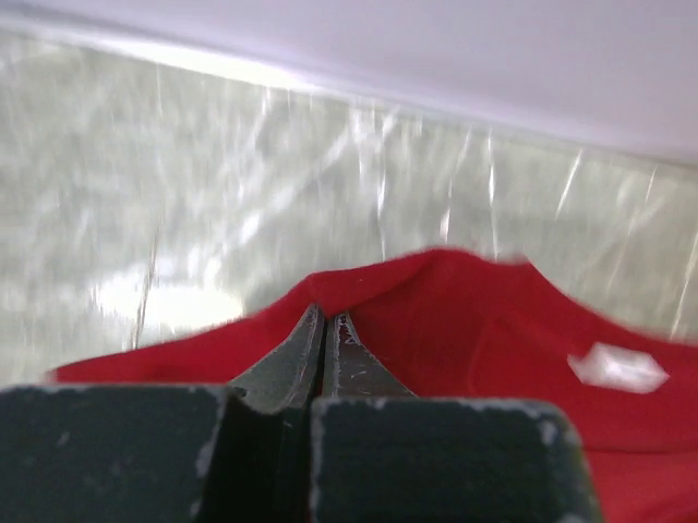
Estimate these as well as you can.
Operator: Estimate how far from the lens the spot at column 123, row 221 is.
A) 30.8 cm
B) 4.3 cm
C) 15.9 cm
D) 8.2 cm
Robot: A) 30.8 cm
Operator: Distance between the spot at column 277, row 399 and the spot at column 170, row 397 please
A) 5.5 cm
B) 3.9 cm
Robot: B) 3.9 cm
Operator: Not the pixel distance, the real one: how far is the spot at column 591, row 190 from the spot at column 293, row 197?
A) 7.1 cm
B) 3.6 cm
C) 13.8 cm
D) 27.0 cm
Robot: D) 27.0 cm
